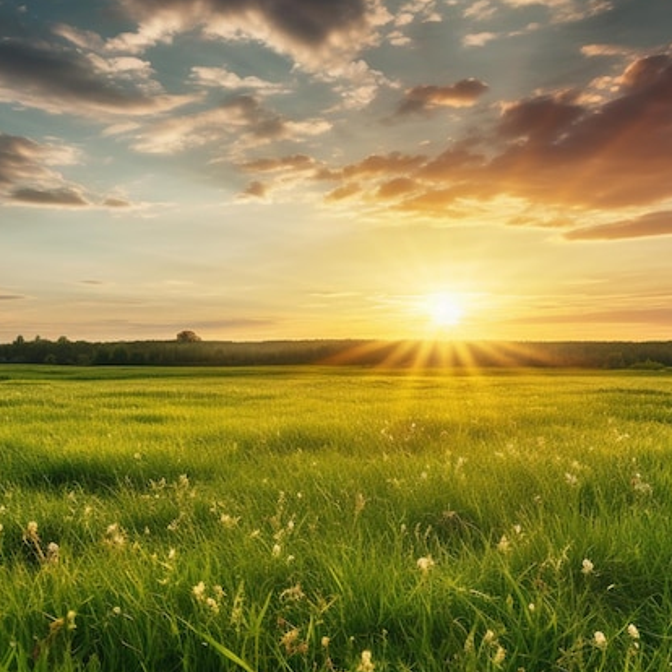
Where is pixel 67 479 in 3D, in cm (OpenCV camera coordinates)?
(-352, 189, 786)

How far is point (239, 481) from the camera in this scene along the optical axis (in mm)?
7265

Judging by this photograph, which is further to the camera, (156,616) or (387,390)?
(387,390)

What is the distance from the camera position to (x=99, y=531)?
5162 mm

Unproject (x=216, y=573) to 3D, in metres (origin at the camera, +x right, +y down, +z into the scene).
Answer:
(-0.74, 1.49, 3.73)

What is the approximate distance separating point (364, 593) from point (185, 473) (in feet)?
16.7

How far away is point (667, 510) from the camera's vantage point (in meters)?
5.53

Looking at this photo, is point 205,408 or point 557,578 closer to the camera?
point 557,578

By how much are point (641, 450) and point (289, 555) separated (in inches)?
269

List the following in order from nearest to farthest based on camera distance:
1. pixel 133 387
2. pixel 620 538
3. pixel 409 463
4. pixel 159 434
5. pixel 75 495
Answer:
1. pixel 620 538
2. pixel 75 495
3. pixel 409 463
4. pixel 159 434
5. pixel 133 387

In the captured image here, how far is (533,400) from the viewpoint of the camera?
22.0m

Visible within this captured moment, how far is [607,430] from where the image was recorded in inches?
477

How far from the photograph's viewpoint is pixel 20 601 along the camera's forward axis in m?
3.36

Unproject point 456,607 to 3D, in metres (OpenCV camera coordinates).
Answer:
(0.69, 1.56, 3.45)

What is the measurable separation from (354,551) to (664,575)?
1.97 metres

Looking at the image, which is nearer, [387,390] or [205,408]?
[205,408]

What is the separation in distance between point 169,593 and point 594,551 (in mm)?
2944

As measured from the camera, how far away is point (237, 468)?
26.9 ft

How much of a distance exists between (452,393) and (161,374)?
183ft

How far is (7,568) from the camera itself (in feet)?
13.8

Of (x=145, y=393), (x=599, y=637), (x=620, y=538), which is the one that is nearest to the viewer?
(x=599, y=637)

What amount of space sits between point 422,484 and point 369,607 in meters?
3.27

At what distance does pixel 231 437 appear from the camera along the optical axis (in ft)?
36.8
